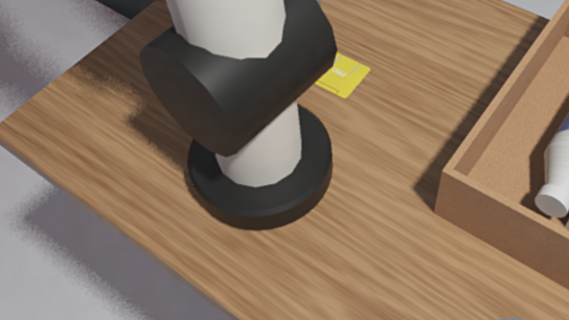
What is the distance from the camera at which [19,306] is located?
1497mm

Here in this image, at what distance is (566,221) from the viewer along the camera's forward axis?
59.2cm

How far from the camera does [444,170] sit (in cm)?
55.2

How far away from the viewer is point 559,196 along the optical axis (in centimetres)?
55.8

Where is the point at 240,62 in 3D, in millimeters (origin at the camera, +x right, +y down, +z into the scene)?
(-32, -72, 465)

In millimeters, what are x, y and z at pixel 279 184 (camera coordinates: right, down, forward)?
(-4, 23, 607)

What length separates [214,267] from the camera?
1.980 feet

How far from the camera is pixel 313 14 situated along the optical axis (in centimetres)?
49.6

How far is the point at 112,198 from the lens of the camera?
65.7cm

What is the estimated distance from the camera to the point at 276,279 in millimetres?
590

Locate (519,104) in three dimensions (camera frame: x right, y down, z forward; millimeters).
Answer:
(256, -61, 675)

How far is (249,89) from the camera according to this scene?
1.544ft
